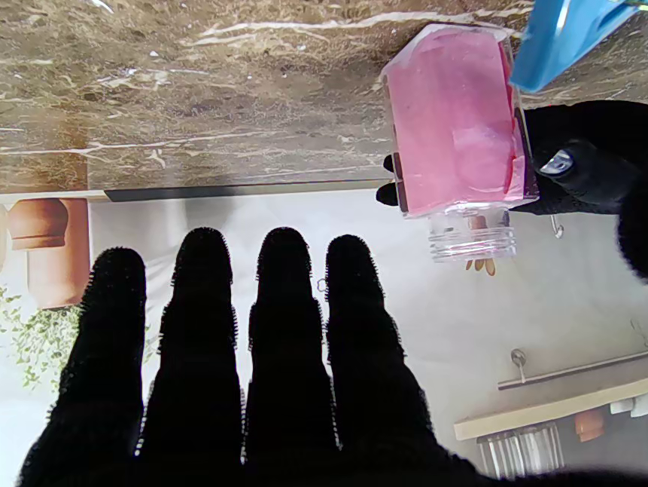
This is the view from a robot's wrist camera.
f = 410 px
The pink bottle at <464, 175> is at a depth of 0.225 meters.
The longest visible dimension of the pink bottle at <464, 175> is 0.134 meters.
